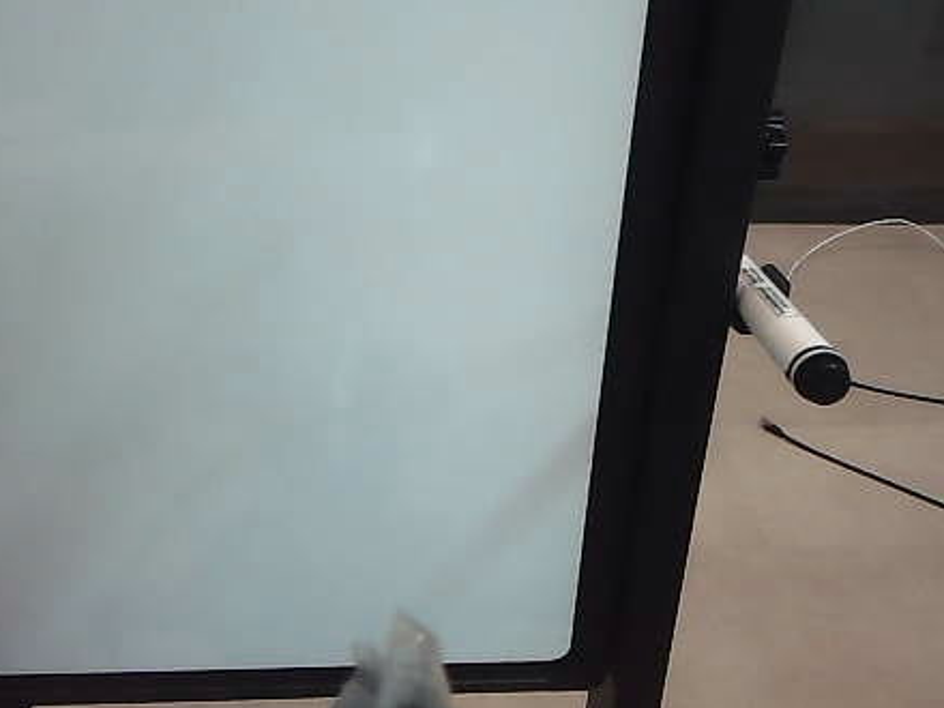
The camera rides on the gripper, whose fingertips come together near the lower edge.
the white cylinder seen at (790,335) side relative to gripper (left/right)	right
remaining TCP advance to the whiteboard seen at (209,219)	8.0 in
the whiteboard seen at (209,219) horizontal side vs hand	left
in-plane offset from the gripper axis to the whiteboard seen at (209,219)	left 3.0 in and down 2.1 in
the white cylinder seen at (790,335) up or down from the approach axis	down
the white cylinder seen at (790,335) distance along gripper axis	6.7 in
